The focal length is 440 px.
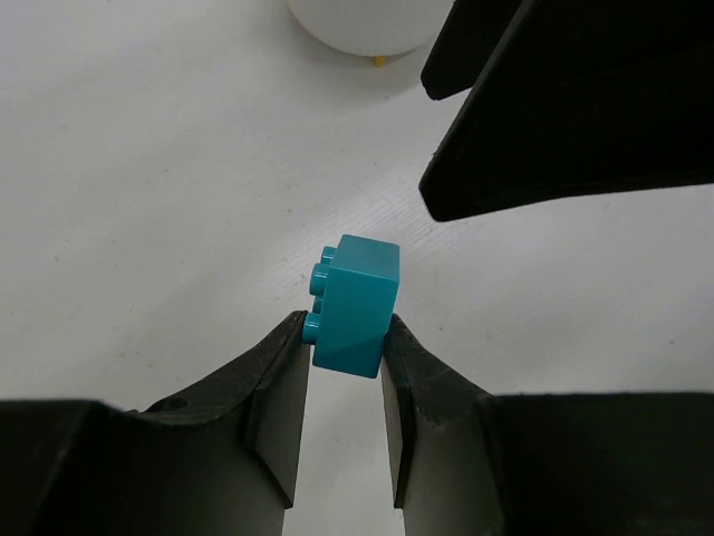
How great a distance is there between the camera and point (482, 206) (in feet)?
0.331

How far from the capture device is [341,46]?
0.335 meters

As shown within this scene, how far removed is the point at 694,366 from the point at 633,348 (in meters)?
0.045

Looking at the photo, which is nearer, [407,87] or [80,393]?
[80,393]

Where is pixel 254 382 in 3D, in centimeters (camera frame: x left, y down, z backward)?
(2.1, 2.1, -8.6)

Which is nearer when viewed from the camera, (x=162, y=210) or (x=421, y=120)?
(x=162, y=210)

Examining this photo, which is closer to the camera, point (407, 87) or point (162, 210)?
point (162, 210)

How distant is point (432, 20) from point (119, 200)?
266 mm

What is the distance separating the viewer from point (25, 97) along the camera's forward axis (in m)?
0.333

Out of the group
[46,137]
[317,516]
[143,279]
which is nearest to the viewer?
[317,516]

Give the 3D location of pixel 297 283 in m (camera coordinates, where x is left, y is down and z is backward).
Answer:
(0.044, 0.006, -0.307)

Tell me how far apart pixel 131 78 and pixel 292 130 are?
137 mm

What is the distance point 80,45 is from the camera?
0.349 metres

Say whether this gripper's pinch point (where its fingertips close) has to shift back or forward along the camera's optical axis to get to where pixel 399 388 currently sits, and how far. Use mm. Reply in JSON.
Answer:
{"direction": "back", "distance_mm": 67}

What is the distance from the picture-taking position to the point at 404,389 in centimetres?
8.2

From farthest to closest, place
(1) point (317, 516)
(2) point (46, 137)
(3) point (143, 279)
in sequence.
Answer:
(2) point (46, 137)
(3) point (143, 279)
(1) point (317, 516)

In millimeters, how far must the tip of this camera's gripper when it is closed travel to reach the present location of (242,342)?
164

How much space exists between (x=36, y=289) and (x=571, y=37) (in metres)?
0.341

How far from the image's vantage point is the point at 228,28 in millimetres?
362

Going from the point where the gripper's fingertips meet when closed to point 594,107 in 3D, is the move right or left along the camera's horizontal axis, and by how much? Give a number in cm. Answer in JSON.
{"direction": "right", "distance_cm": 5.1}

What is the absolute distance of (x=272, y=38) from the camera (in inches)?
14.24

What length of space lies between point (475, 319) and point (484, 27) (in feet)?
0.649

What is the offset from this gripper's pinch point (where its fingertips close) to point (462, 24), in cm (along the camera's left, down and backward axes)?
(-4.3, -10.6, -0.6)

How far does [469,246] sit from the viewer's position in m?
0.322

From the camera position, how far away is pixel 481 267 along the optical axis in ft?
1.045

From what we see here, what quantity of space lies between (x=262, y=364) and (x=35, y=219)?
0.303 meters

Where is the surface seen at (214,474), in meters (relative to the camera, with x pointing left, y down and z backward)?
(0.019, 0.027, -0.058)
